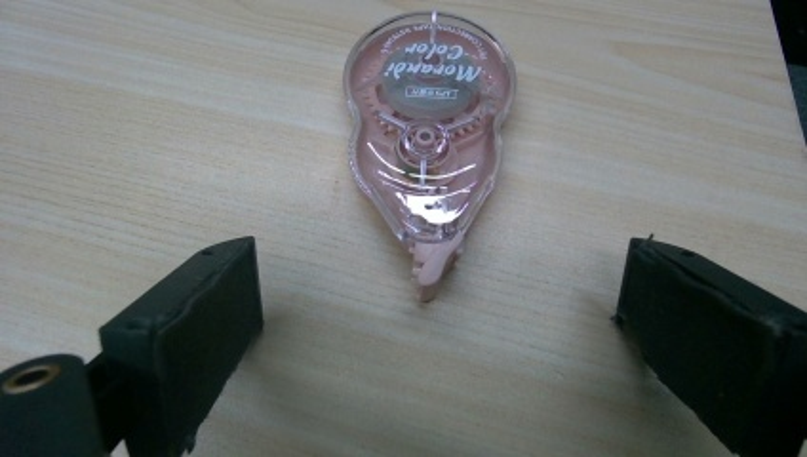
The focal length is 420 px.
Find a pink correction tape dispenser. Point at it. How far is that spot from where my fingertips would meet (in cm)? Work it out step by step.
Where the fingertips would meet: pixel (435, 252), depth ≈ 11.2 cm
Pink correction tape dispenser: pixel (429, 71), depth ≈ 11.7 cm
Forward = object depth − fingertip depth = 11.7 − 11.2 = 0.5 cm
Right of the fingertips ≈ -0.1 cm
Down from the fingertips ≈ -5.1 cm
Total distance = √(forward² + right² + down²) = √(0.5² + (-0.1)² + (-5.1)²) = 5.1 cm
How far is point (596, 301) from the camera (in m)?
0.10
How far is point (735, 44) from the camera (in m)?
0.15
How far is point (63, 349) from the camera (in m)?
0.10
